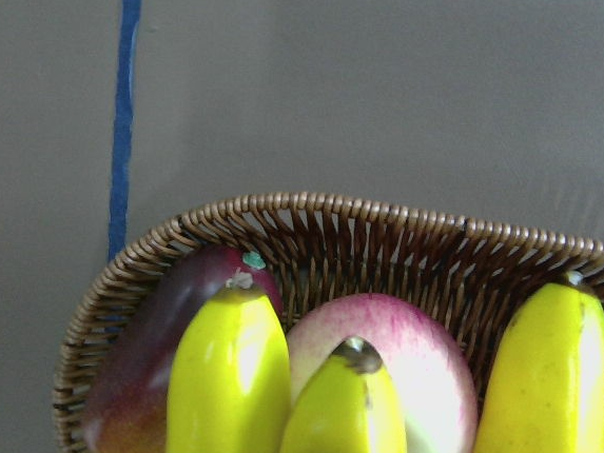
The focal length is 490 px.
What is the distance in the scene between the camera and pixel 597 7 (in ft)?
0.648

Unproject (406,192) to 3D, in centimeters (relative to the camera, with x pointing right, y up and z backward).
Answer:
(4.8, 1.6, -22.4)

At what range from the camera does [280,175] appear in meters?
0.231

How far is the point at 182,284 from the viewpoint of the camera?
0.188 meters

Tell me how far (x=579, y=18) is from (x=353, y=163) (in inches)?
4.26

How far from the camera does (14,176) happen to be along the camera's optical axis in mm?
252

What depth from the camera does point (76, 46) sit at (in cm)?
23.3

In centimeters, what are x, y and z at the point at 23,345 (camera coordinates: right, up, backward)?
(-15.8, -6.7, -27.3)

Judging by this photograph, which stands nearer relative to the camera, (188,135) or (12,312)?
(188,135)

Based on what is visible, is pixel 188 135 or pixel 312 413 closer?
pixel 312 413

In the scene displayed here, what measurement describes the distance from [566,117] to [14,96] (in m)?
0.261

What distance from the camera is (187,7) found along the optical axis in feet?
0.726

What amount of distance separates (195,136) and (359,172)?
0.264 ft

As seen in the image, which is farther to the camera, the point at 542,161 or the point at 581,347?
the point at 542,161

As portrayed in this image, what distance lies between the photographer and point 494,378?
0.580ft

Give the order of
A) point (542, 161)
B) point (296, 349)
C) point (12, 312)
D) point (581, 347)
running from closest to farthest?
point (581, 347) → point (296, 349) → point (542, 161) → point (12, 312)

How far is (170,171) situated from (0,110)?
0.313 ft

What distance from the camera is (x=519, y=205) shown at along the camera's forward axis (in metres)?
0.218

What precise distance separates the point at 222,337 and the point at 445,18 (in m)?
0.159

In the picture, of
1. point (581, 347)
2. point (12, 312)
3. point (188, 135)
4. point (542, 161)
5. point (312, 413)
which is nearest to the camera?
point (312, 413)

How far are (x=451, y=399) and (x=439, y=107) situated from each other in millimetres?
121

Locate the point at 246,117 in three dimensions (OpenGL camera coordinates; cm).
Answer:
(-2.6, 5.1, -22.8)

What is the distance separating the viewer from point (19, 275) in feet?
0.867
